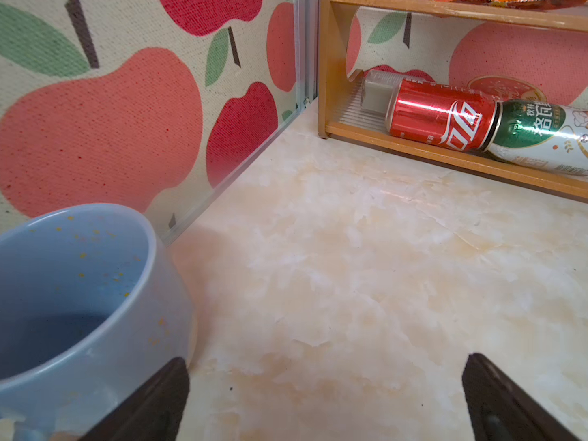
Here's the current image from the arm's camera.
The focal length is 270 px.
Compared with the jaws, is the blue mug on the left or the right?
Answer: Hmm, left.
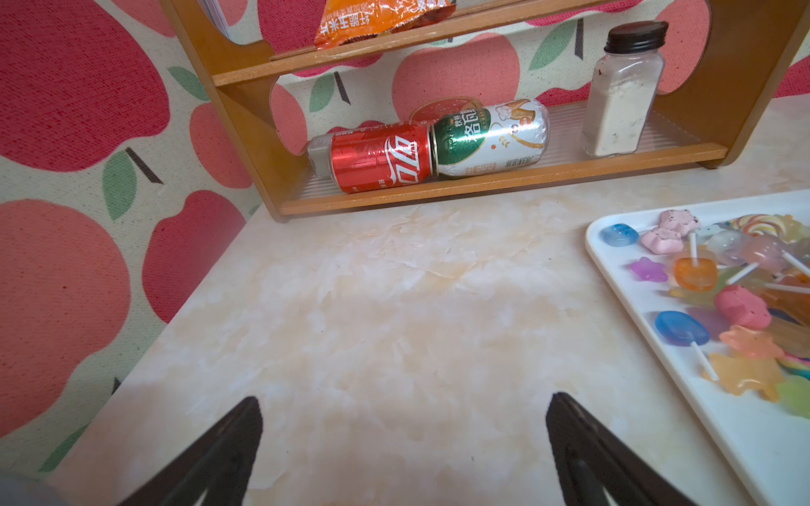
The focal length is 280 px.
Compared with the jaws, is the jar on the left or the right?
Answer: Hmm, right.
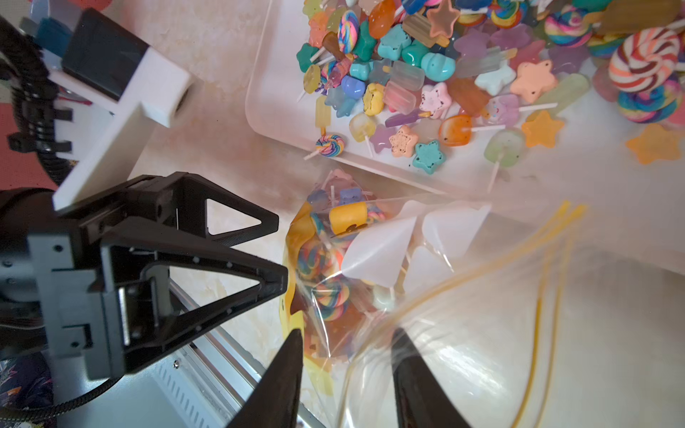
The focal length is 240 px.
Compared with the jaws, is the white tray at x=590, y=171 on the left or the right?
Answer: Hmm, right.
